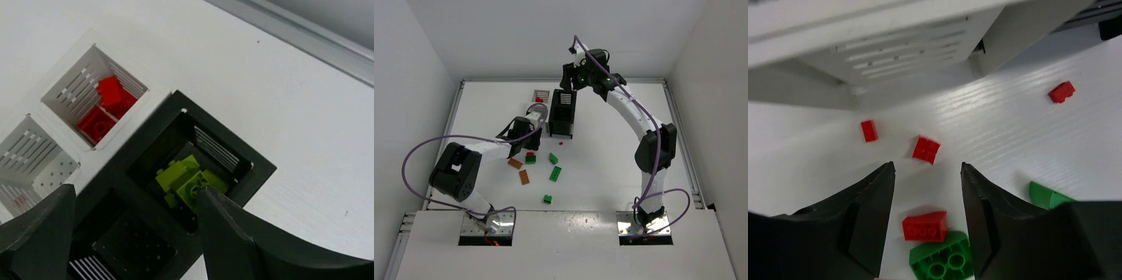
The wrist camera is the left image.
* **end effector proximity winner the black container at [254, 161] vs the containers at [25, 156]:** The black container
